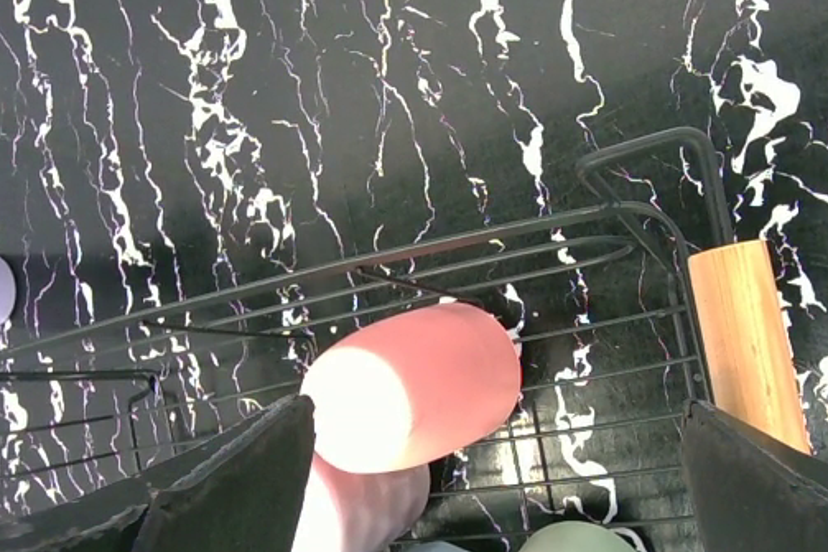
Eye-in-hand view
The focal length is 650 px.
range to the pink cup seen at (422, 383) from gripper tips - 4.6 in
